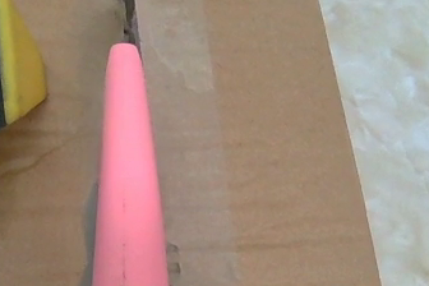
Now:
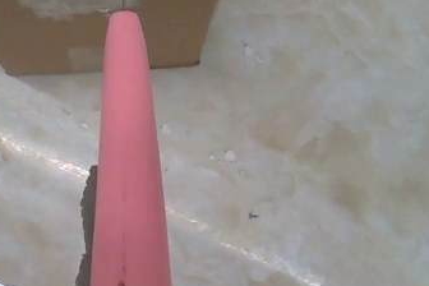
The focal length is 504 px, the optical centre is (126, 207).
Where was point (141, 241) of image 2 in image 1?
moved
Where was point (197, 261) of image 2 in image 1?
out of view
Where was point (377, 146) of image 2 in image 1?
out of view
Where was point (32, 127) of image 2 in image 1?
out of view
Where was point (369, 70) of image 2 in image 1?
out of view
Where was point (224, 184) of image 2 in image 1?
out of view
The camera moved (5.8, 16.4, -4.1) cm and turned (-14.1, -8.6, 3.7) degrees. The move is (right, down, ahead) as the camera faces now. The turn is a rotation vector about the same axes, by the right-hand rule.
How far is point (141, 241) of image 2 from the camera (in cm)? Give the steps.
In image 1: it moved, so can't triangulate
Estimated depth ≈ 8.9 cm
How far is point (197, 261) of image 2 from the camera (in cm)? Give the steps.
In image 1: out of view, so can't triangulate
Estimated depth ≈ 34.3 cm
